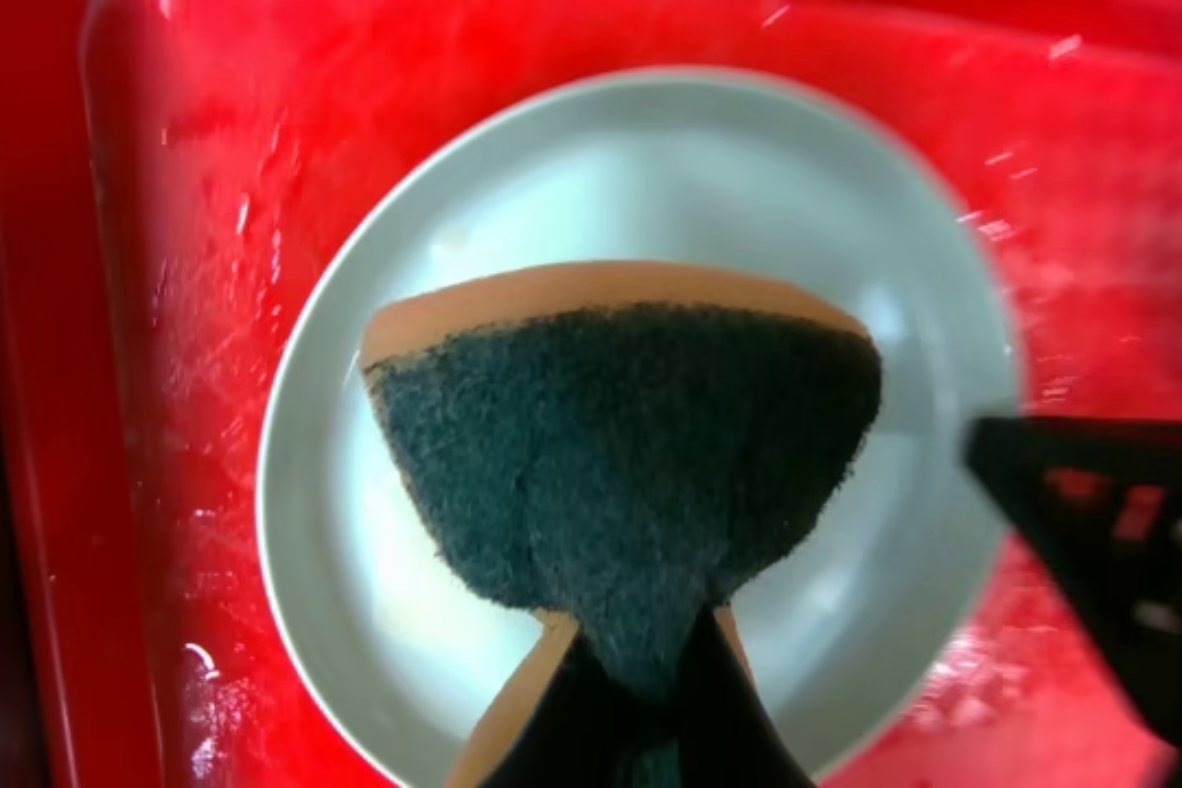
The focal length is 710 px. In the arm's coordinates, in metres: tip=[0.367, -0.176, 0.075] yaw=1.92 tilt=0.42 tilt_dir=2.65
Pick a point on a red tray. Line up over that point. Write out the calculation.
Red tray: pixel (1130, 123)
Going straight down, the gripper lands at: (540, 473)
Error right in the picture: about 0.178 m
Error up in the picture: about 0.094 m
Picture right, in the arm's axes = (cos(yaw), sin(yaw)) = (cos(1.92), sin(1.92)) = (-0.342, 0.940)
Picture up, in the arm's axes = (-sin(yaw), cos(yaw)) = (-0.940, -0.342)
Move = error right * picture right + error up * picture up = 0.178 * (-0.342, 0.940) + 0.094 * (-0.940, -0.342) = (-0.149, 0.135) m
Target = tip + move = (0.367, -0.176) + (-0.149, 0.135) = (0.218, -0.041) m
Distance to move = sqrt((-0.149)^2 + 0.135^2) = 0.201 m
Lined up to begin with (within 0.02 m)? 0.201 >= 0.02, so no
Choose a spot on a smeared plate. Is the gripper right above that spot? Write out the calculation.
Smeared plate: pixel (692, 165)
Going straight down, the gripper lands at: (540, 473)
Error right in the picture: about 0.038 m
Error up in the picture: about 0.075 m
Picture right, in the arm's axes = (cos(yaw), sin(yaw)) = (cos(1.92), sin(1.92)) = (-0.342, 0.940)
Picture up, in the arm's axes = (-sin(yaw), cos(yaw)) = (-0.940, -0.342)
Move = error right * picture right + error up * picture up = 0.038 * (-0.342, 0.940) + 0.075 * (-0.940, -0.342) = (-0.083, 0.010) m
Target = tip + move = (0.367, -0.176) + (-0.083, 0.010) = (0.284, -0.166) m
Distance to move = sqrt((-0.083)^2 + 0.010^2) = 0.084 m
Lined up (within 0.02 m)? 0.084 >= 0.02, so no
